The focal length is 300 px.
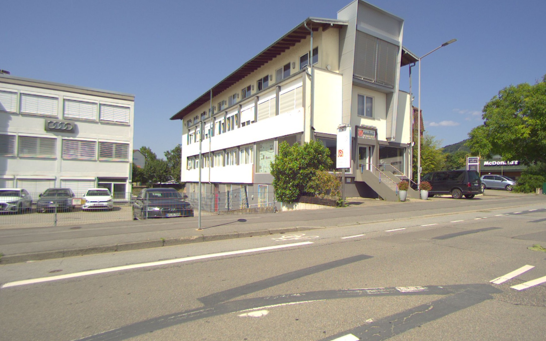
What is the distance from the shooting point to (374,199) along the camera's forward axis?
706 inches

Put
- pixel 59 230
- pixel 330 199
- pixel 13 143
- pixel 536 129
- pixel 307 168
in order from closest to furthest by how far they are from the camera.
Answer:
pixel 59 230 < pixel 330 199 < pixel 307 168 < pixel 13 143 < pixel 536 129

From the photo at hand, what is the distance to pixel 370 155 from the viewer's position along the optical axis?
23210mm

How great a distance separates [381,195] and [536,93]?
69.7ft

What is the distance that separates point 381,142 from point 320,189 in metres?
9.96

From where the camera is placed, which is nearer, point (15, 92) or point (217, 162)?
point (15, 92)

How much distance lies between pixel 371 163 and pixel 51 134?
24576 millimetres

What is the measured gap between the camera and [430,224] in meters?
9.66

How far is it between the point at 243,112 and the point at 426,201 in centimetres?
1711

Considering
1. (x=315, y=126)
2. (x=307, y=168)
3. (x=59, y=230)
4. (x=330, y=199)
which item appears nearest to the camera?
(x=59, y=230)

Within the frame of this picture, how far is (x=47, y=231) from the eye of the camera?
8007 mm

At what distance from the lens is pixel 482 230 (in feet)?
27.4

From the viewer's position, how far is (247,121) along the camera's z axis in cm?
2811

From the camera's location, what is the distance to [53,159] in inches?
935

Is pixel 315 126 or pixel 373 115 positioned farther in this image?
pixel 373 115

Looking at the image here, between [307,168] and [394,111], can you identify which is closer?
[307,168]

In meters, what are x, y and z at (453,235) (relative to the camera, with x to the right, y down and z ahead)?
(4.58, 1.58, 7.67)

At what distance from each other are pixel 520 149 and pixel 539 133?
533 cm

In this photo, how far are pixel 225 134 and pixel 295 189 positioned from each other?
14.7 m

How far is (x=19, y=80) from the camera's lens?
22675 millimetres

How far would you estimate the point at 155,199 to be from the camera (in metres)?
10.5

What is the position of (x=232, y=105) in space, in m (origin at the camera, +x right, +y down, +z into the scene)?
(-3.99, -6.14, 30.01)

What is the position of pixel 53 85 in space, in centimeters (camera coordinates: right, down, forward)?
(-1688, -627, 2373)
